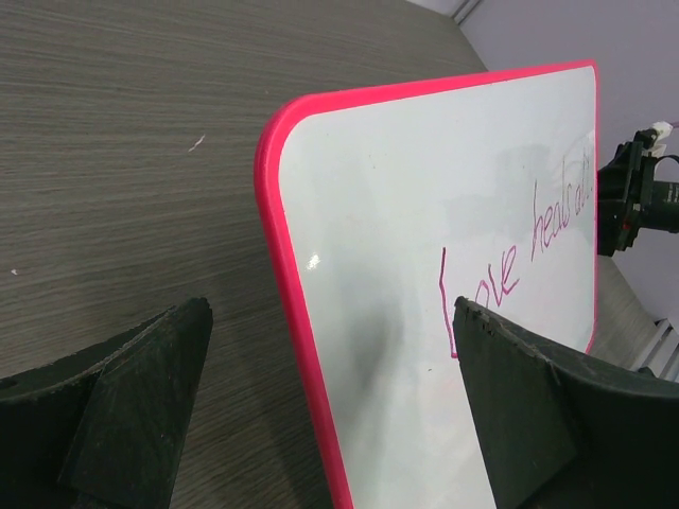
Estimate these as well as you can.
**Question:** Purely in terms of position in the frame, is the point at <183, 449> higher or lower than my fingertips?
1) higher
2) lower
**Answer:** 2

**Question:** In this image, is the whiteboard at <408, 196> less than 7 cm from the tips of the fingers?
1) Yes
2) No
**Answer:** 1

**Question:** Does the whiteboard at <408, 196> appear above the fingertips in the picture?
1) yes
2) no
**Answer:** 1

